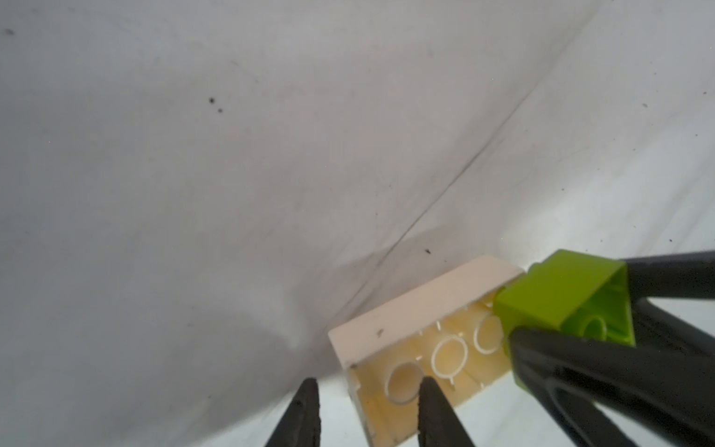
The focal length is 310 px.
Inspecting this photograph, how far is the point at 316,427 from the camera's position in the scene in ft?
0.31

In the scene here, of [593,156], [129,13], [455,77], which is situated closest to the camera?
[129,13]

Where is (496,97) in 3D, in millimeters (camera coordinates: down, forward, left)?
(-42, 110, -50)

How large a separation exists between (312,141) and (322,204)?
0.70 inches

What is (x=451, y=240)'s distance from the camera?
0.12m

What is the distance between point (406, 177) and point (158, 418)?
0.10 metres

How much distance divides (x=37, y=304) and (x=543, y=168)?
163mm

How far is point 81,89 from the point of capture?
0.08m

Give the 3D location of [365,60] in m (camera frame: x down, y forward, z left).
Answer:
(-0.046, 0.094, -0.003)

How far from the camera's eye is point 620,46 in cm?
12.5

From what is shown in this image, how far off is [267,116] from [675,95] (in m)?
0.18

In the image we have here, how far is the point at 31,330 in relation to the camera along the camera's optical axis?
0.08 meters

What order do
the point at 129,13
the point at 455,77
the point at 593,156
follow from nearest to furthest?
the point at 129,13 → the point at 455,77 → the point at 593,156

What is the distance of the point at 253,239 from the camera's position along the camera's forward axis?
0.305 ft

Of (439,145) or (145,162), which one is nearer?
(145,162)

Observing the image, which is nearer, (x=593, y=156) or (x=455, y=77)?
(x=455, y=77)

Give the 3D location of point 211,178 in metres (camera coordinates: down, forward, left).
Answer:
(-0.012, 0.087, 0.039)

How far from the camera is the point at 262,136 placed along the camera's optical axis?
0.09 metres

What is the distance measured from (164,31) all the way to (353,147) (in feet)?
0.18

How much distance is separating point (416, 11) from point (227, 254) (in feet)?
0.29

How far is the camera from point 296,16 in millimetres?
87

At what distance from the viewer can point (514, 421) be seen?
141 mm

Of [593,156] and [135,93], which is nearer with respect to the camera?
[135,93]
